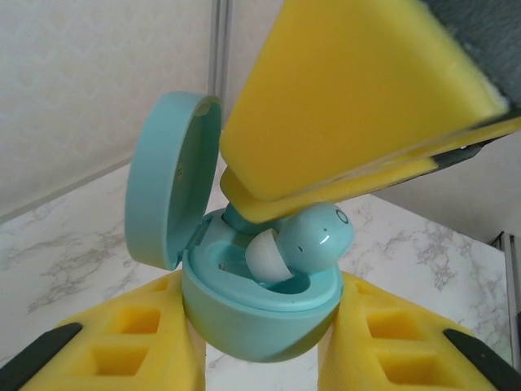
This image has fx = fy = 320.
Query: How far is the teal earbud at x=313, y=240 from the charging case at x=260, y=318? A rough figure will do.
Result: roughly 2 cm
